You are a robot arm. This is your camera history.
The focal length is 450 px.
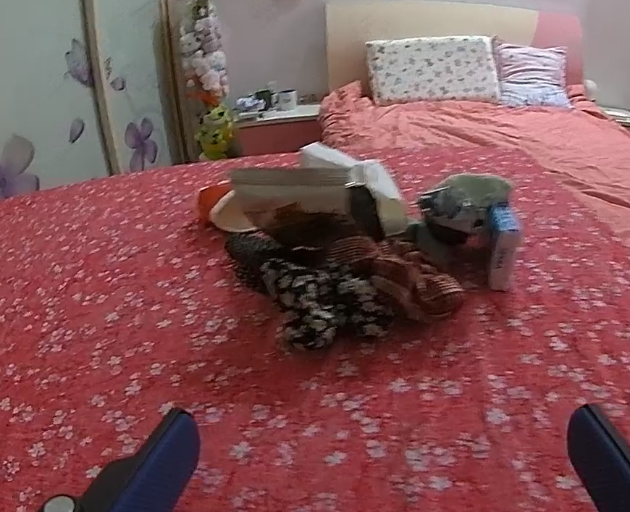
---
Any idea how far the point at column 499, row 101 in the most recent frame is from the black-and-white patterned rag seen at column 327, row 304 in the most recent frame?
roughly 216 cm
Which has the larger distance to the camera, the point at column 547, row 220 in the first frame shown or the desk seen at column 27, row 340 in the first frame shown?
the point at column 547, row 220 in the first frame shown
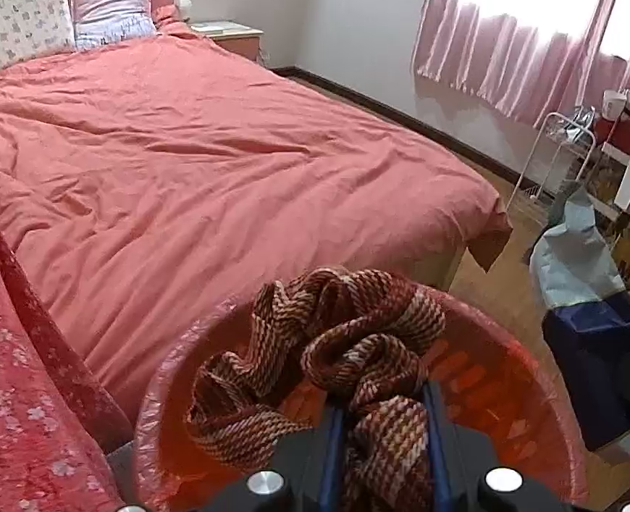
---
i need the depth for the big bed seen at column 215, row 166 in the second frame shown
roughly 95 cm
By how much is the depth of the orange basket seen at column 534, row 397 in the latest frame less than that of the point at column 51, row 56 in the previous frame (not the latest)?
94 cm
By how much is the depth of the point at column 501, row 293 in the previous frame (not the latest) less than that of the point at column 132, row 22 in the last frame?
144 cm
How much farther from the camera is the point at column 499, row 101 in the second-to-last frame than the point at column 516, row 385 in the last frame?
176 cm
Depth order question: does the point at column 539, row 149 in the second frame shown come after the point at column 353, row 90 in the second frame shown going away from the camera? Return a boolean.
false
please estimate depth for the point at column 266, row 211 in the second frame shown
roughly 82 cm
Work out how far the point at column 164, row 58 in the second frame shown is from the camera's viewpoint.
roughly 157 cm
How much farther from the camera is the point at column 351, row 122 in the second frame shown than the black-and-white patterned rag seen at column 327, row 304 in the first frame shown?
99 cm
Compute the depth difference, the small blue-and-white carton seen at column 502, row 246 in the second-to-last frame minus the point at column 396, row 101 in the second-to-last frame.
roughly -175 cm
